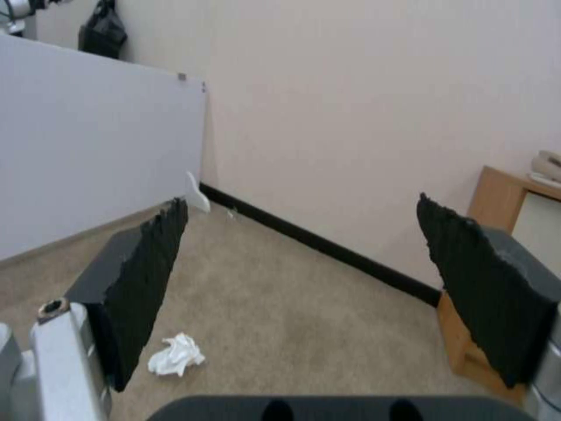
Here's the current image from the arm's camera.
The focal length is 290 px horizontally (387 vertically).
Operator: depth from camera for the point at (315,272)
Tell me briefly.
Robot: The depth is 1.085 m.
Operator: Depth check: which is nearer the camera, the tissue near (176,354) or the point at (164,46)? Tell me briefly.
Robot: Looks like the tissue near (176,354).
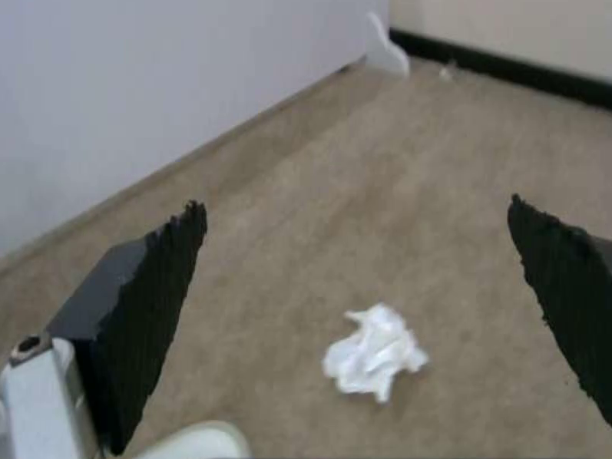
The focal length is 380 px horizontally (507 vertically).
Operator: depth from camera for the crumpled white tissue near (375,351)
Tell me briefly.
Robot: The depth is 0.417 m.
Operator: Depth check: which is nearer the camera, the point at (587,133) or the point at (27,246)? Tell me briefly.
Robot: Looks like the point at (27,246).
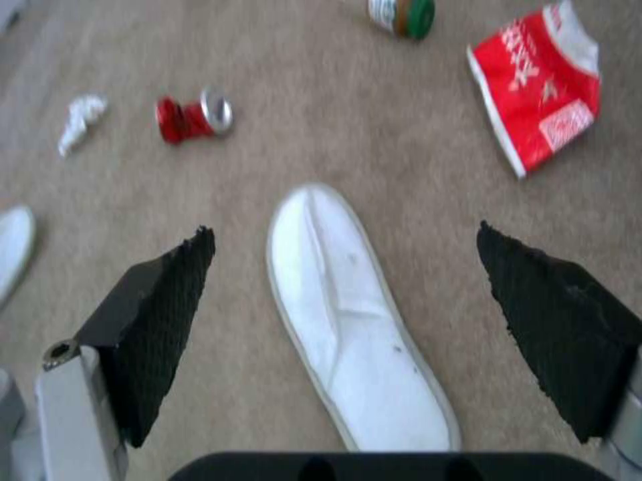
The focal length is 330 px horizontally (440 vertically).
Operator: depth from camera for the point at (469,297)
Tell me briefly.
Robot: The depth is 0.339 m.
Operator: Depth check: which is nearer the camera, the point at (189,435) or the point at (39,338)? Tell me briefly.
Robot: Looks like the point at (189,435).
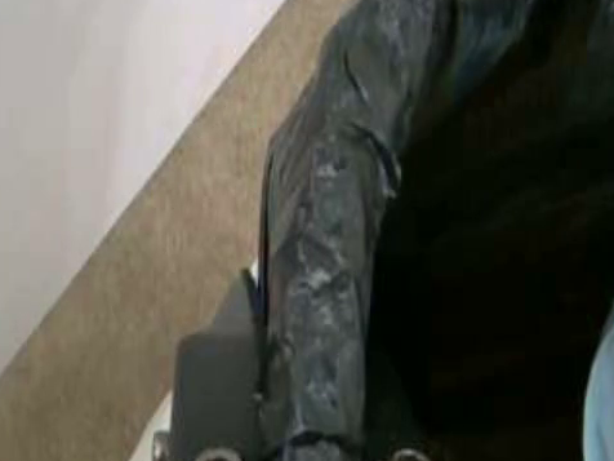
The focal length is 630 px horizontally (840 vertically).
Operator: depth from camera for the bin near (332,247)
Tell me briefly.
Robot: The depth is 0.119 m.
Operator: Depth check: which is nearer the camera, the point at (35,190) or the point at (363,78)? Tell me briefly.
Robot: Looks like the point at (363,78).
